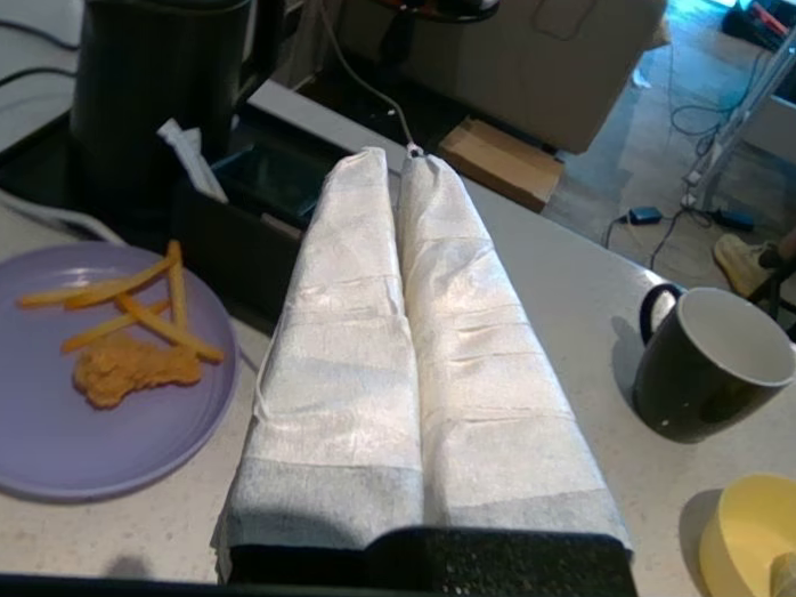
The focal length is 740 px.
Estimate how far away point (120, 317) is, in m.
0.512
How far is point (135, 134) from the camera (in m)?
0.533
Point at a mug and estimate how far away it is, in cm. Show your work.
Location: (708, 364)
Edge pixels: (708, 436), (723, 290)
Span in the image = sqrt((723 - 708)^2 + (436 - 290)^2) = 147 px
Real span: about 10.8 cm
Distance = focal length * real span / span in the image = 740 * 10.8 / 147 = 54.4 cm
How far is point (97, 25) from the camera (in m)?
0.493
